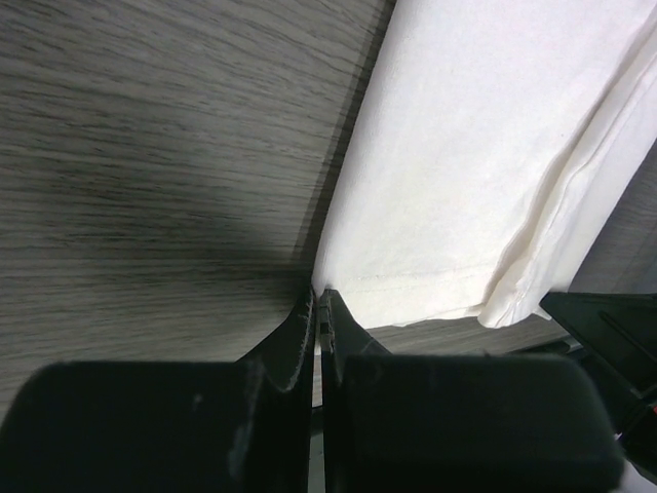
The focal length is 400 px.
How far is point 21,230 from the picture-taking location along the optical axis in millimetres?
88

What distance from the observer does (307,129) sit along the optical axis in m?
0.118

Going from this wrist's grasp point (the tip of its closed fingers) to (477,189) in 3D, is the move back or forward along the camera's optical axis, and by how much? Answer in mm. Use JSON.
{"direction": "forward", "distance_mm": 30}

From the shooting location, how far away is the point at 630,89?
0.195 m

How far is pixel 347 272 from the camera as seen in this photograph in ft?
0.511

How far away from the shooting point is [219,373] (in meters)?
0.033

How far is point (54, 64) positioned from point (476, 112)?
0.135 m

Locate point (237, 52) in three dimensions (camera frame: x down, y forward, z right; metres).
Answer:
(-0.047, 0.097, -0.022)

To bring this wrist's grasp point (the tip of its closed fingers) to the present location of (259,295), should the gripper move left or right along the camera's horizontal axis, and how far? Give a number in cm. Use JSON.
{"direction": "left", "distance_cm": 2.0}

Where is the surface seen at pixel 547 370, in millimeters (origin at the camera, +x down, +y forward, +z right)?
(10, 34, 19)

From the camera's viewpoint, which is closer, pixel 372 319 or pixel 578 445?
pixel 578 445

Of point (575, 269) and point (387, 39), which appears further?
point (575, 269)

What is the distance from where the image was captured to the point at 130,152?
0.307ft

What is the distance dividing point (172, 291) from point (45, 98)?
5.8 centimetres

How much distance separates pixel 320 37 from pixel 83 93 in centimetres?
5.9

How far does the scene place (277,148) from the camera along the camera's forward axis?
11.5 centimetres

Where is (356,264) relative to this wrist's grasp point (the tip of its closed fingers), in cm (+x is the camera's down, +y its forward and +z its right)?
(-1.2, 0.7, 1.4)

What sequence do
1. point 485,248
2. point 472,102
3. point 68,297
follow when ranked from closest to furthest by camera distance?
point 68,297
point 472,102
point 485,248

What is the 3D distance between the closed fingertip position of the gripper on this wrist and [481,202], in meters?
0.091

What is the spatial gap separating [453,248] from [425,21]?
0.333 ft

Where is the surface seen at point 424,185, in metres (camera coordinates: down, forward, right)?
(-0.025, 0.157, 0.037)

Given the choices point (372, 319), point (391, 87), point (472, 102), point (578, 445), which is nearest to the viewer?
point (578, 445)

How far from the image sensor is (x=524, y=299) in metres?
0.255

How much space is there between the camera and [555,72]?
0.553ft

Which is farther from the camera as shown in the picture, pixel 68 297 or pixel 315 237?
pixel 315 237

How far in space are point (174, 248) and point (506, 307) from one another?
191mm

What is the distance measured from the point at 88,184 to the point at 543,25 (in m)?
0.163
